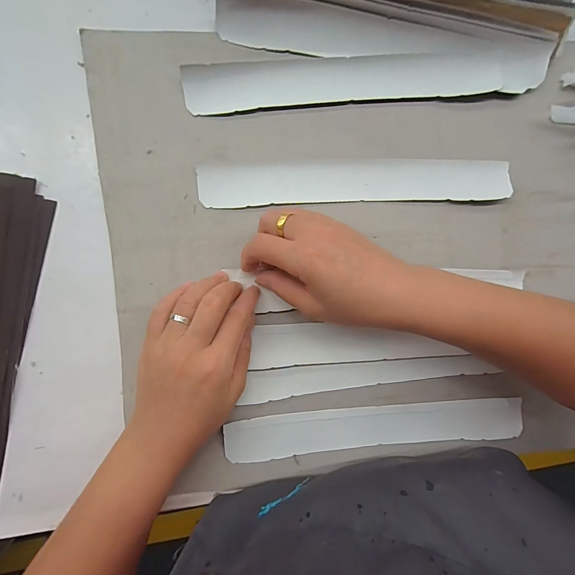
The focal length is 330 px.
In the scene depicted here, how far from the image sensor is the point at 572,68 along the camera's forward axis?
28.2 centimetres

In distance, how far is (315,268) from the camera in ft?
0.694

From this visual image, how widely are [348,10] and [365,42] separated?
0.083ft

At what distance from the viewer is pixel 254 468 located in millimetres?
275

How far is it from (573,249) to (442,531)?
0.266 metres

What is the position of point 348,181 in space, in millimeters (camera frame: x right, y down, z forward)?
(51, -89, 276)

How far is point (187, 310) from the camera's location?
0.226 meters

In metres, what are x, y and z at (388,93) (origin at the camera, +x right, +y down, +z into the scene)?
(0.083, -0.160, 0.270)

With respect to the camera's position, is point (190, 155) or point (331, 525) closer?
point (331, 525)

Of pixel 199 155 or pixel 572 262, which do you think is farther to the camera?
pixel 572 262

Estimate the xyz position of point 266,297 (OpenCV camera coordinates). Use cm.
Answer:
(-1.7, 0.8, 27.2)

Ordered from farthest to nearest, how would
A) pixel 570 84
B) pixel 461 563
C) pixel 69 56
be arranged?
pixel 570 84, pixel 69 56, pixel 461 563

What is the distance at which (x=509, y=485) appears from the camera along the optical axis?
192mm

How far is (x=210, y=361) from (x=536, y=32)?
0.364m

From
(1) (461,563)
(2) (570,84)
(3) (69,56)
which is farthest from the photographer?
(2) (570,84)

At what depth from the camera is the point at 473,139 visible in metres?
0.285

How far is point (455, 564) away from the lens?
0.503 ft

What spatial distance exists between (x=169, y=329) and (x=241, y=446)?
0.399ft

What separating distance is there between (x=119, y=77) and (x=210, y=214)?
0.399ft

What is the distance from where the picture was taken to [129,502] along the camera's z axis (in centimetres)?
21.7

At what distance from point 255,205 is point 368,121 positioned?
11.8 centimetres

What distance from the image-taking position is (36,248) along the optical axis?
0.819 feet
